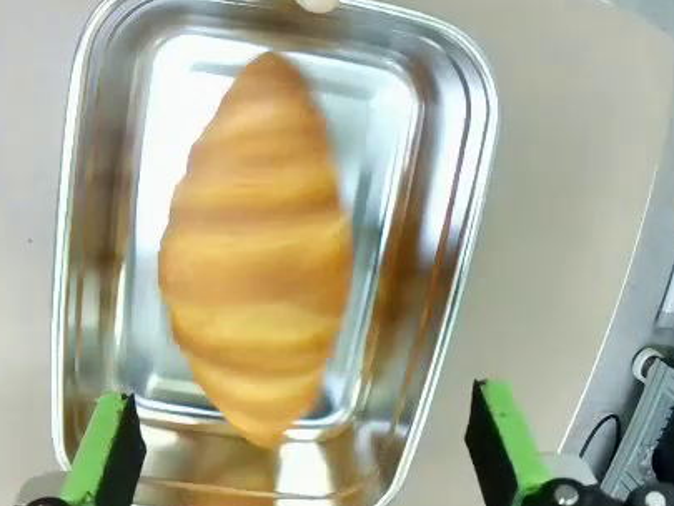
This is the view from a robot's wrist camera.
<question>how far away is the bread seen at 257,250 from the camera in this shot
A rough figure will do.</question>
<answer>18 cm</answer>
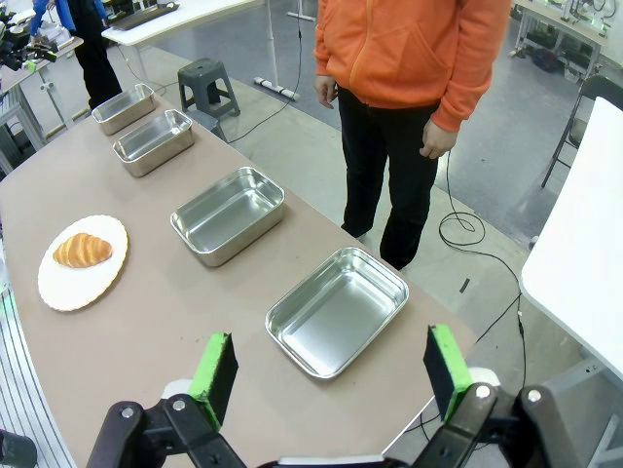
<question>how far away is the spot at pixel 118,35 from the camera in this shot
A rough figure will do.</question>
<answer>136 cm</answer>
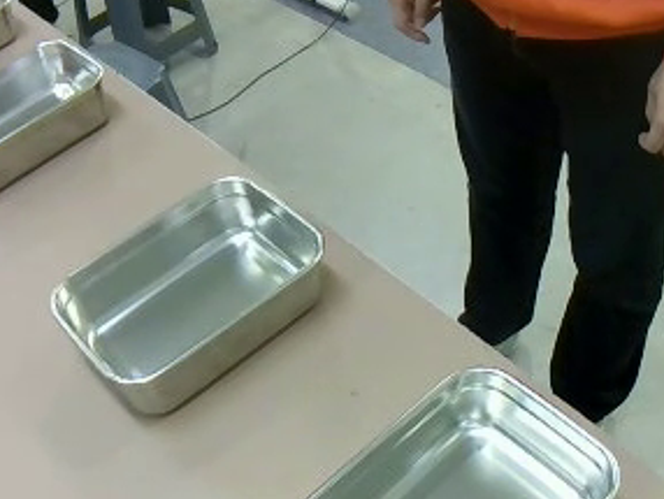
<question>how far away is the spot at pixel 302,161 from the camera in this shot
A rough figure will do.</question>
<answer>216 cm</answer>
